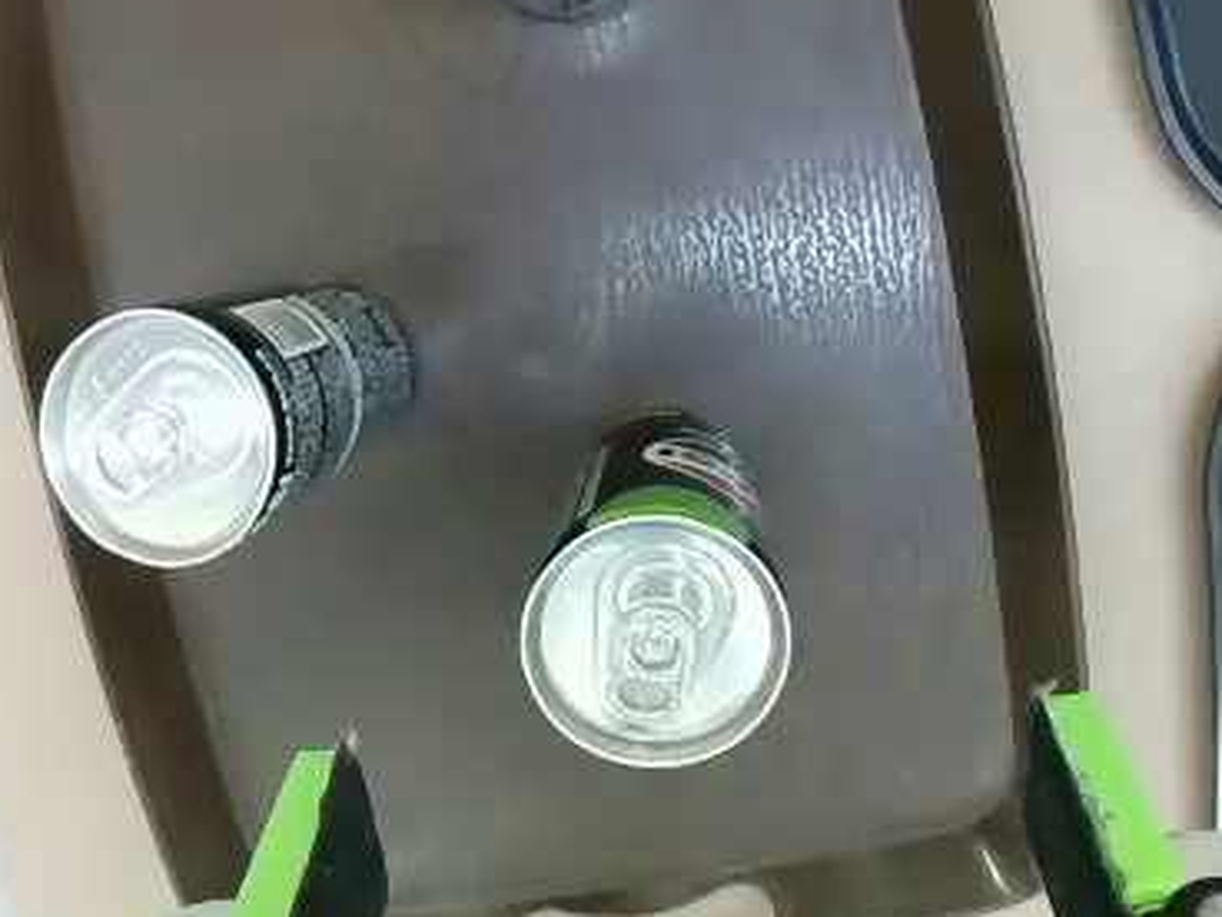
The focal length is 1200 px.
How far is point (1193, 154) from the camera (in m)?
0.31
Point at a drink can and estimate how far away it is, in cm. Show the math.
Location: (655, 629)
Edges: (559, 545), (787, 654)
Size in the image = √((787 - 559)² + (654 - 545)²) = 253 px
Actual size ≈ 4.8 cm
Depth = focal length × actual size / size in the image = 1200 × 4.8 / 253 = 22.8 cm
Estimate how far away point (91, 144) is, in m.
0.34
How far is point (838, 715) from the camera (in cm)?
34.9
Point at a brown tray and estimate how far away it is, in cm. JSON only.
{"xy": [728, 204], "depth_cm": 32.7}
